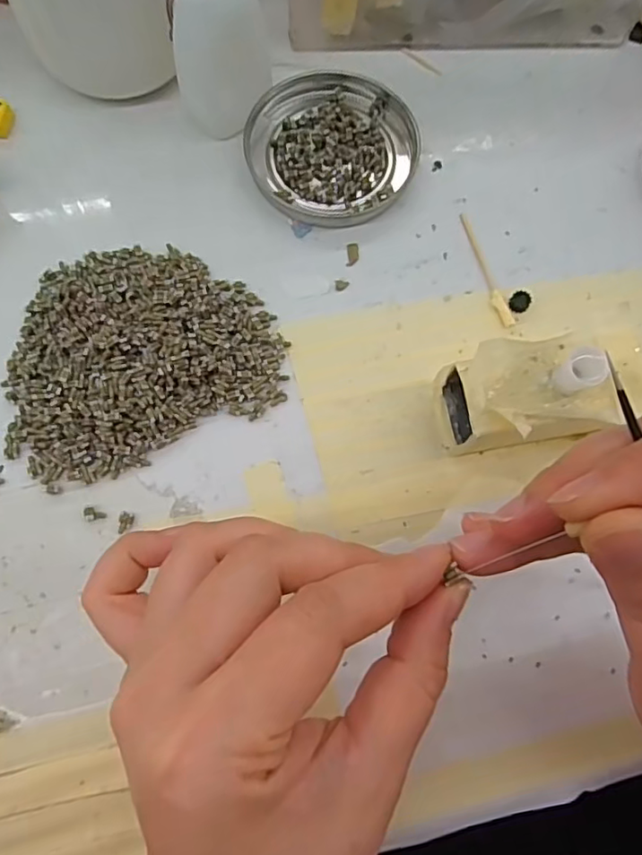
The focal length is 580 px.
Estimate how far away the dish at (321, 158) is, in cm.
27.1
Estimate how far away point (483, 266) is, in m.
0.258
